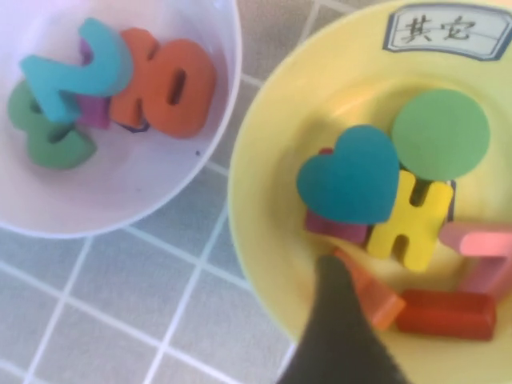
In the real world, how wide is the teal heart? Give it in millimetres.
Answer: 33
